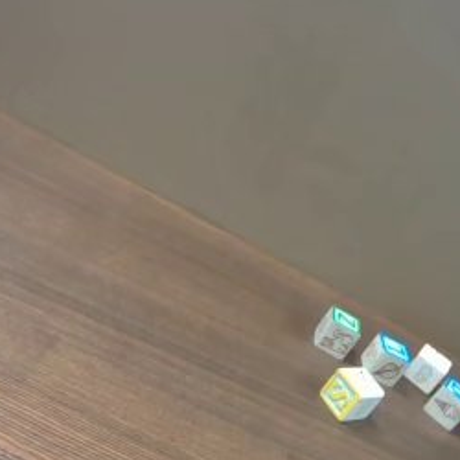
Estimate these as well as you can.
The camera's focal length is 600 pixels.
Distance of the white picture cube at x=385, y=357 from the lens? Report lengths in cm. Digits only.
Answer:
51.5
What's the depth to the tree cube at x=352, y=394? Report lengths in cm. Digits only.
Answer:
44.1
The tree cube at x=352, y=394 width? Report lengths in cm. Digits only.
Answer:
4.0
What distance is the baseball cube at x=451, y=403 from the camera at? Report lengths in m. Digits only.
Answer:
0.514
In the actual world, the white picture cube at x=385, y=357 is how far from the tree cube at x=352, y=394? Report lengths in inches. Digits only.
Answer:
3.4
